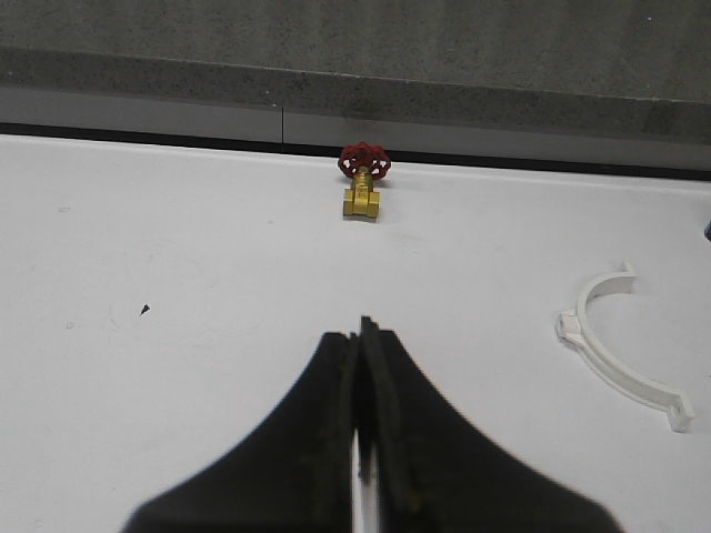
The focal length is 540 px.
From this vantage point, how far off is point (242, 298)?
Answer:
42.9 centimeters
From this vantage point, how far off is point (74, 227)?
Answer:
47.5 centimeters
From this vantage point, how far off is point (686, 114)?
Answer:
56.5 centimeters
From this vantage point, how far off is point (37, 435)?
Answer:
33.3 centimeters
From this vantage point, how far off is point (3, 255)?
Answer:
44.3 centimeters
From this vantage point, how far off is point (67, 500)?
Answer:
30.6 centimeters
